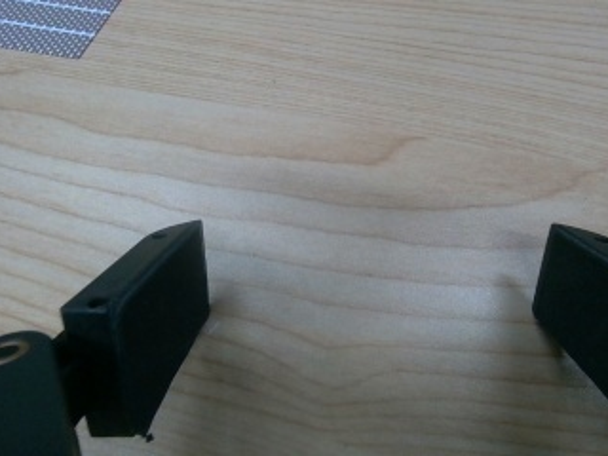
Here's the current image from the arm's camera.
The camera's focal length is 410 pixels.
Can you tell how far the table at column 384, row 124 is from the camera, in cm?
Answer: The depth is 16.8 cm.
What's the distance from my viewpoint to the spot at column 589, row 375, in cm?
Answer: Looks like 8.1 cm.
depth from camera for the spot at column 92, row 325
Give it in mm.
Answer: About 66 mm from the camera.
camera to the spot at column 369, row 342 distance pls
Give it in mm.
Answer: The depth is 129 mm.
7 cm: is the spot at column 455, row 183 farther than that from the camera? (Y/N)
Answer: Y
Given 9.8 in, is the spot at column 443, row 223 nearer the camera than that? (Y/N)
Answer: Y
